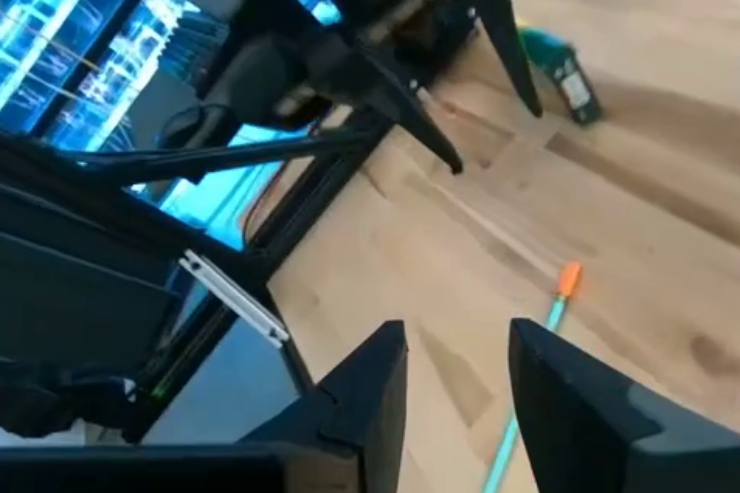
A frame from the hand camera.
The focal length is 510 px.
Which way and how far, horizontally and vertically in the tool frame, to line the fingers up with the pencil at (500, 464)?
4.7 centimeters right and 20.0 centimeters down.
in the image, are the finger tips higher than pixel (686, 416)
Yes.
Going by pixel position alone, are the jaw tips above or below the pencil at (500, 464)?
Above.
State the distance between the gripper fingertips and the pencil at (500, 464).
Approximately 27.1 centimeters.
